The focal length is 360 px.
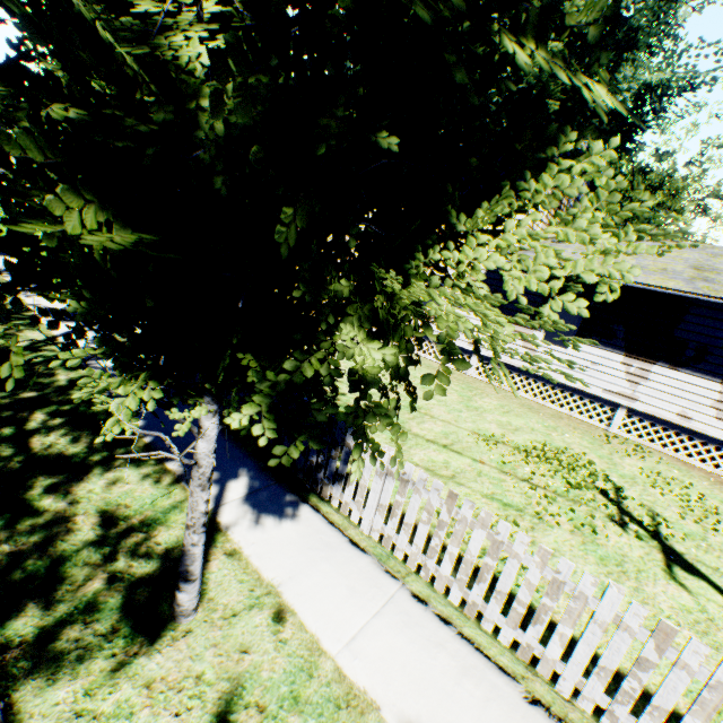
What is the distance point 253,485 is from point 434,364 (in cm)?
1099

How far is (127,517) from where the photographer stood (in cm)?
411

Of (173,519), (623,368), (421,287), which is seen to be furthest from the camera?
(623,368)

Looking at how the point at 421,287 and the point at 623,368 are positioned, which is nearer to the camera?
the point at 421,287

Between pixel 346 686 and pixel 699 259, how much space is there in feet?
50.8

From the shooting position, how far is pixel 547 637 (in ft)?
13.1

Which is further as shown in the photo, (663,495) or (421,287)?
(663,495)

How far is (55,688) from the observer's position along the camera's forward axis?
2580 millimetres

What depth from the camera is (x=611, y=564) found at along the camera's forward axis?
544cm

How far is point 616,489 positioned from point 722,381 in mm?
5284

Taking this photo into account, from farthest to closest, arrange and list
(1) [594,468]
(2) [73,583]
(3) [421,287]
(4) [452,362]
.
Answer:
1. (1) [594,468]
2. (2) [73,583]
3. (4) [452,362]
4. (3) [421,287]

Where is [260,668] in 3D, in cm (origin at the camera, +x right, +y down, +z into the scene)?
(-84, 254, 299)

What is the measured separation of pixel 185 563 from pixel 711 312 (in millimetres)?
13389

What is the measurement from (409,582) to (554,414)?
9.99 meters

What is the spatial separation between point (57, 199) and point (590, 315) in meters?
13.5

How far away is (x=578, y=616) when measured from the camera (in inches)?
129

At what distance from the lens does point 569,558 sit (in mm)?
5344

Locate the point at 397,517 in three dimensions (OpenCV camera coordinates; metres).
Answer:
(0.44, 1.94, 4.47)

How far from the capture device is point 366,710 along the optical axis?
114 inches

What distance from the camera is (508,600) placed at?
4.36 m

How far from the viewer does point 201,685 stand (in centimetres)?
279

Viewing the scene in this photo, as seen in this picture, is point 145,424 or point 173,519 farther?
point 145,424

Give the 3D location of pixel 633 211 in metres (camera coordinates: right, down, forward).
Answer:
(1.21, -0.67, 1.61)
